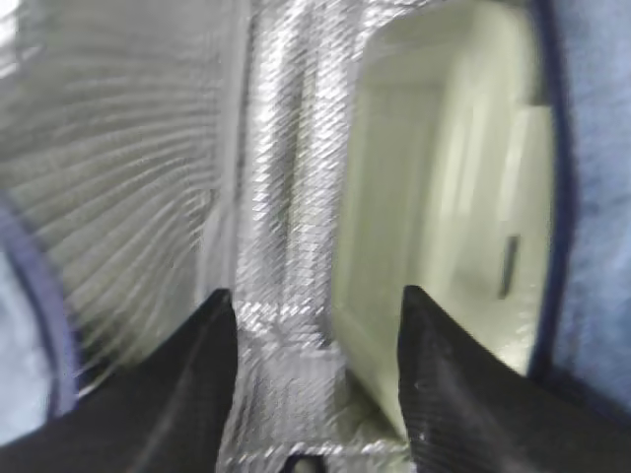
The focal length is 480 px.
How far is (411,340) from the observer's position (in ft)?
0.342

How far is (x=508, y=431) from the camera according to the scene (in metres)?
0.064

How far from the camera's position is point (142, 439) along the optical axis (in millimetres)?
62

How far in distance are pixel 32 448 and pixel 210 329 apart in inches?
1.50

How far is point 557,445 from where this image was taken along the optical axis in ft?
0.198

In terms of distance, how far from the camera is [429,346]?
0.091 metres

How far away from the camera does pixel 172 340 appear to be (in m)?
0.089

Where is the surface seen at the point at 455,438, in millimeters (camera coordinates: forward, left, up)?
(76, -22, -34)

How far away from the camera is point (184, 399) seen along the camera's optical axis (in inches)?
3.02

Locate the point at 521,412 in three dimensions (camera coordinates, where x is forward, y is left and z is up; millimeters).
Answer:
(69, -29, -28)

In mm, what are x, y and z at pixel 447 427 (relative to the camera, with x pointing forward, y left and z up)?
(81, -21, -34)

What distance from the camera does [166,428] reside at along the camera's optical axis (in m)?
0.067

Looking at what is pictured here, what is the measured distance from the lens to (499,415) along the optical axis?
0.068 metres
